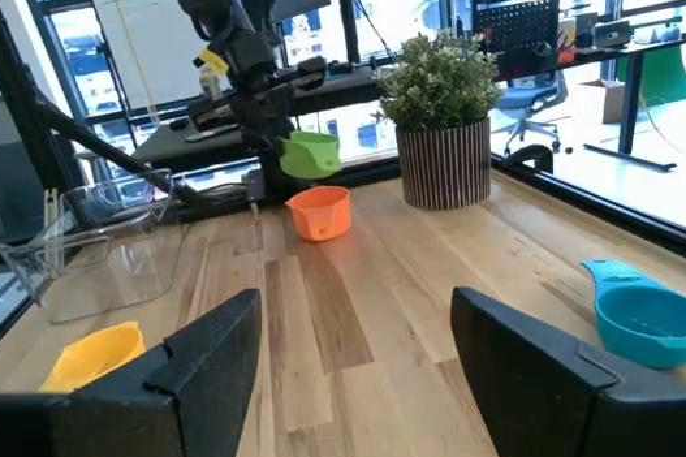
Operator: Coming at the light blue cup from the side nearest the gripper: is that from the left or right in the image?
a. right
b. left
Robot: b. left
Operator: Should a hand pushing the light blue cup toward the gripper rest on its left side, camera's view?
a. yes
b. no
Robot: b. no
